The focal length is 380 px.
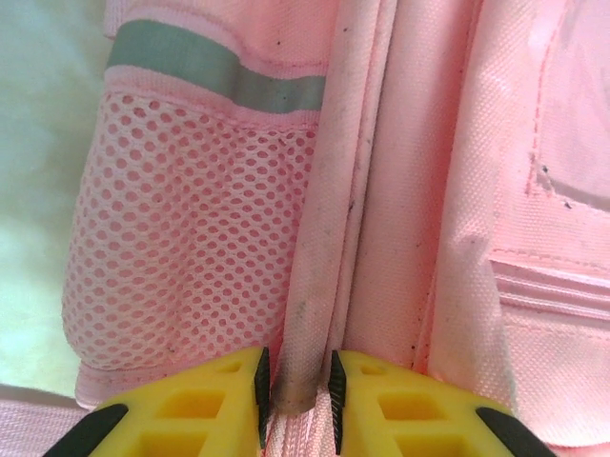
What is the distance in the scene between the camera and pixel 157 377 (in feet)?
0.331

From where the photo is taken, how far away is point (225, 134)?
0.100 metres

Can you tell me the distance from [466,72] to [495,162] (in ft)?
0.073

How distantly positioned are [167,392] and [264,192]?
0.179ft

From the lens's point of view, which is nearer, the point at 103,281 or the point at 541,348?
the point at 103,281

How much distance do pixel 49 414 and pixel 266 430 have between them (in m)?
0.079

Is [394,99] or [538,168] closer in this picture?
[394,99]

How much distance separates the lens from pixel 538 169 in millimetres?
122

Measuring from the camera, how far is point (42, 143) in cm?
11.1

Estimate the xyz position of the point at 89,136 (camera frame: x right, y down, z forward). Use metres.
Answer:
(-0.065, -0.030, 0.115)

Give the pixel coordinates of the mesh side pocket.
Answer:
[181, 238]

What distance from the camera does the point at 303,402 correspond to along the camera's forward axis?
0.091 m

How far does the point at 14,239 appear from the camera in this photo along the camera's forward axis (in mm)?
111

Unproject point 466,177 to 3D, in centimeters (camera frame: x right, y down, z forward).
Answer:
(3.8, -1.2, 8.4)

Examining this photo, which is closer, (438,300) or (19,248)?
(438,300)

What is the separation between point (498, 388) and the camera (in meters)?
0.079

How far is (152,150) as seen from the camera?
0.293ft

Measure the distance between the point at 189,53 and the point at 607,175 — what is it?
0.444 ft
